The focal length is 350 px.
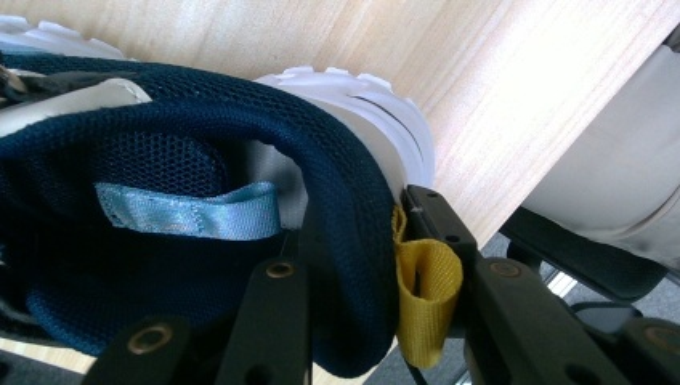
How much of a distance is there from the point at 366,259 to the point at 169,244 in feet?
0.252

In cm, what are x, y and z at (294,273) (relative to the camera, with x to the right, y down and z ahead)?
(-1.0, 1.7, 7.2)

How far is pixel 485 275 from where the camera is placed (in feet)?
0.232

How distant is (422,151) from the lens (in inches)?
6.56

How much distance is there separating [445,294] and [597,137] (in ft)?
0.992

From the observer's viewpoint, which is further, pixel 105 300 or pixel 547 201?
pixel 547 201

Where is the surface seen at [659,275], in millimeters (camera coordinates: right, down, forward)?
(463, 119, 501)

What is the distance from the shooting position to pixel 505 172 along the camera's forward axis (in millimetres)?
202

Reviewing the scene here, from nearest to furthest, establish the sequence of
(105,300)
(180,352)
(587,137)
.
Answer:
(180,352)
(105,300)
(587,137)

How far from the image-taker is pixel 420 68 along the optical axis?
17.4 cm

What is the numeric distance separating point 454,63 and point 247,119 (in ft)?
0.433

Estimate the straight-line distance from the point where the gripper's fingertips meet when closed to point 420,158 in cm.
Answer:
6.5

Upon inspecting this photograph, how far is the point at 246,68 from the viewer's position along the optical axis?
0.165m

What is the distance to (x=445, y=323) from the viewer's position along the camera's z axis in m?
0.074

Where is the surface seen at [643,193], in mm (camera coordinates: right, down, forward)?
(265, 1, 301)

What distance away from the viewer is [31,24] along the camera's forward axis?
14.0cm

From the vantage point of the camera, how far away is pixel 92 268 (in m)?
0.104

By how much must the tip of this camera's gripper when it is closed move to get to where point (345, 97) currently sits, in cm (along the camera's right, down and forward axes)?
(-0.7, -4.8, 3.5)

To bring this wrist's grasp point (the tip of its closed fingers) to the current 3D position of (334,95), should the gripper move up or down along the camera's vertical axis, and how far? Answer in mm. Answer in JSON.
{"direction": "up", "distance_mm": 49}

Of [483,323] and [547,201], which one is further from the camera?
[547,201]

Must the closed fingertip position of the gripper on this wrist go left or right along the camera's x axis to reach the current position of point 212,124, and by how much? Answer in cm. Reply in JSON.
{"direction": "left", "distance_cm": 4.0}

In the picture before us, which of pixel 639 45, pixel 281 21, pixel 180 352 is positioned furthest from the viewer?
pixel 639 45

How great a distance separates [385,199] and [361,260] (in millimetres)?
17

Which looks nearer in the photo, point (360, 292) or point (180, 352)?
point (180, 352)

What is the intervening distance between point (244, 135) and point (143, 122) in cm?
2.3

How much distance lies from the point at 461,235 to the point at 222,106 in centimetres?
6.4

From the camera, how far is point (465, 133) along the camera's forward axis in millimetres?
190
